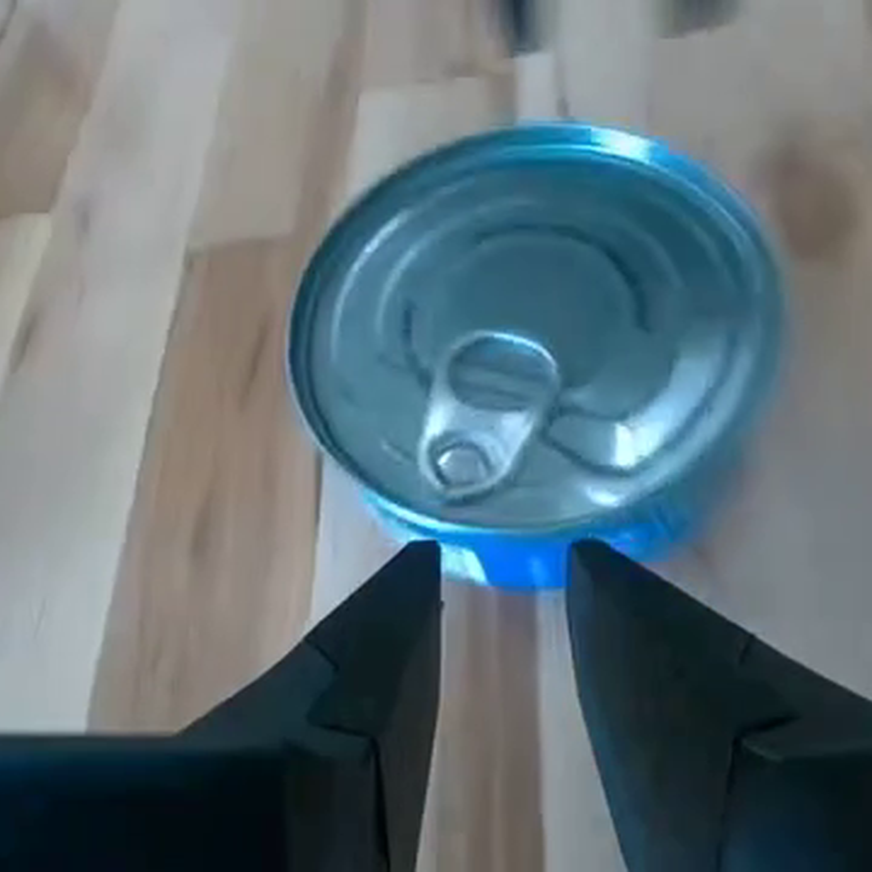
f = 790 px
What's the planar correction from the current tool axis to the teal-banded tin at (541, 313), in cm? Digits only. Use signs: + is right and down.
[1.0, -2.6]
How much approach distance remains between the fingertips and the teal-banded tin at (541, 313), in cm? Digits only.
6.2
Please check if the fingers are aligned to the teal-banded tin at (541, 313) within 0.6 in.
Nope.
